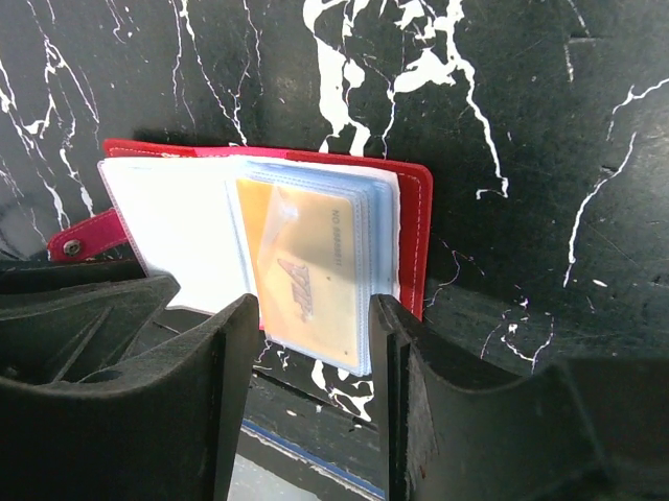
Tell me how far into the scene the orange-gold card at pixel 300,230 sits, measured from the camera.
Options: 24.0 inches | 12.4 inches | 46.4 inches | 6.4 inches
6.4 inches
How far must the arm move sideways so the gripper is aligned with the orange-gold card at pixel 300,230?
0.2 inches left
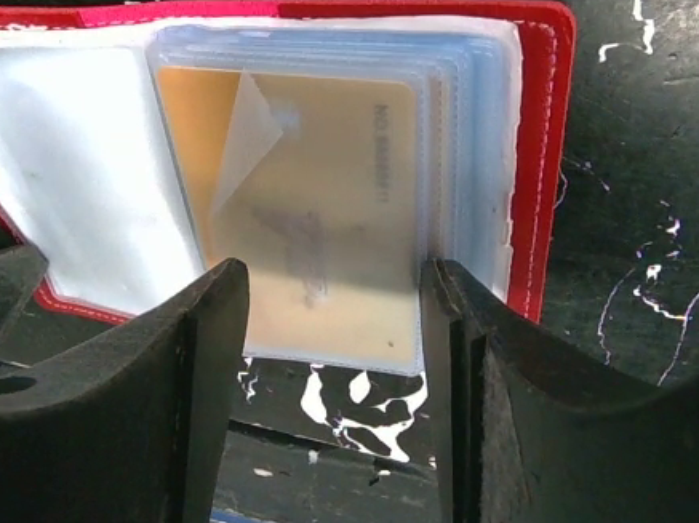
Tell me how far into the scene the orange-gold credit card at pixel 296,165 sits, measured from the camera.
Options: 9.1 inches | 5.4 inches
5.4 inches
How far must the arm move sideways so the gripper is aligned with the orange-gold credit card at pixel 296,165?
0.3 inches left
